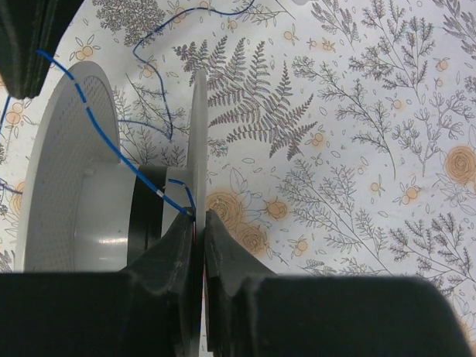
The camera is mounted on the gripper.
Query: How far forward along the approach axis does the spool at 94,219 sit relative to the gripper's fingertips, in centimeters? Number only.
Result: 1.2
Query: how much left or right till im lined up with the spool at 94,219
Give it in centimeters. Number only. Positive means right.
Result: -5.4
